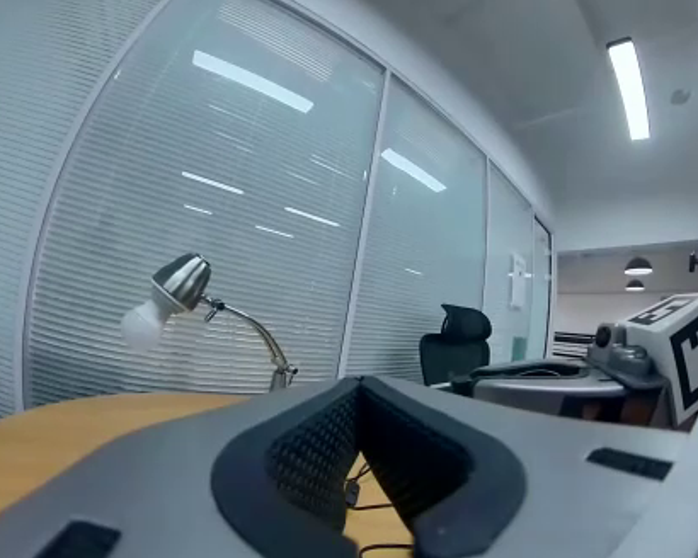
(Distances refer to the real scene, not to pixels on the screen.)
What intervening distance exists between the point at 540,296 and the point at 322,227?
2.797m

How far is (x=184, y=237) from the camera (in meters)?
0.706

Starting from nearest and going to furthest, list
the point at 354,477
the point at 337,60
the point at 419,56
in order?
the point at 354,477 → the point at 337,60 → the point at 419,56

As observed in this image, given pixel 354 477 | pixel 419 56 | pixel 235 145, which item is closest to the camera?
pixel 354 477

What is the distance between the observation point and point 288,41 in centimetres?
84.2

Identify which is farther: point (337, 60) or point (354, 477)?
point (337, 60)

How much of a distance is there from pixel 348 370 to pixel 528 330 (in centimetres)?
218.3

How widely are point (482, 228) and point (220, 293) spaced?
5.518ft

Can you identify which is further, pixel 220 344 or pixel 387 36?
pixel 387 36

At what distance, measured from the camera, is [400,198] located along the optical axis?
1204mm

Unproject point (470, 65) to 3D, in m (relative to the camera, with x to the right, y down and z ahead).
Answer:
(1.091, -1.896, 1.703)

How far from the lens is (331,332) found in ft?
3.276

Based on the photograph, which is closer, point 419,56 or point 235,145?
point 235,145

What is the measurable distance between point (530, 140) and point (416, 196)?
222.4 centimetres

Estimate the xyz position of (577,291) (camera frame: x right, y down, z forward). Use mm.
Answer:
(3734, 290, 3361)

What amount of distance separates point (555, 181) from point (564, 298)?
1.997 metres

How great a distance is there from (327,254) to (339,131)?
543 mm

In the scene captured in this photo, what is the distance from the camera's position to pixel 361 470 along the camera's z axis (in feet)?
1.586

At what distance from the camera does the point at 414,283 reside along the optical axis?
1.261 metres

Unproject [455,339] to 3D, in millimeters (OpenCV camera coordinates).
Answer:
(488, 285, 1125)

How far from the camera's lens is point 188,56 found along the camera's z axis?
63.6 cm

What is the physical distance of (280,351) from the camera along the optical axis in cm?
37.5

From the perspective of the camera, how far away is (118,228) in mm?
594
